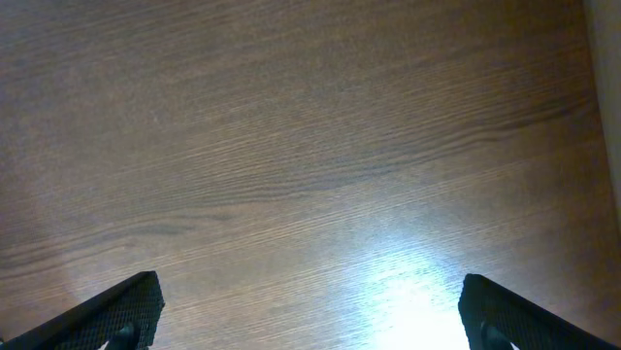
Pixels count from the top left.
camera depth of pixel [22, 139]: 11.2 inches
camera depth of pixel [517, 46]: 11.8 inches
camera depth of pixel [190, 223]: 11.9 inches
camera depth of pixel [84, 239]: 11.8 inches
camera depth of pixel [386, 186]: 12.1 inches
